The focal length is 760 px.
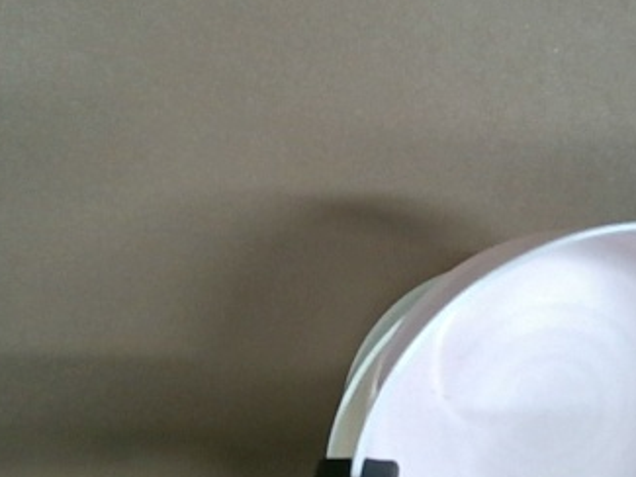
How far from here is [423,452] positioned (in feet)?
0.671

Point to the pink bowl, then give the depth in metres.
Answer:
(631, 425), 0.206 metres

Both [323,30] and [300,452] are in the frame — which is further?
[300,452]

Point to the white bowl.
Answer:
[394,337]

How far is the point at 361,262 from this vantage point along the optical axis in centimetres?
23.8

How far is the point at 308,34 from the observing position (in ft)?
0.737

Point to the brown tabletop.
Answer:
(165,67)

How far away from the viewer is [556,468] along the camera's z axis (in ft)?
0.686

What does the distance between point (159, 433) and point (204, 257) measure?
0.057 m

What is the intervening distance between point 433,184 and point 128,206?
0.300ft

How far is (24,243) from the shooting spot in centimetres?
22.7

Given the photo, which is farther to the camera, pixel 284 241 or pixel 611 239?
pixel 284 241

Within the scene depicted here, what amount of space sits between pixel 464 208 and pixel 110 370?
119 millimetres

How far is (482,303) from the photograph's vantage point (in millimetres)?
203

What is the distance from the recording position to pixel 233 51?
22.4cm

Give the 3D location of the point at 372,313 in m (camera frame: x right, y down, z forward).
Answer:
(0.018, 0.024, 0.241)

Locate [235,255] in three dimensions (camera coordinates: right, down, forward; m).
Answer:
(-0.024, 0.005, 0.233)

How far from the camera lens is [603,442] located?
0.680 feet

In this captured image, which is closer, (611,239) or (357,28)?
(611,239)

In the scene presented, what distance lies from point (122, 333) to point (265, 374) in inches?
1.76
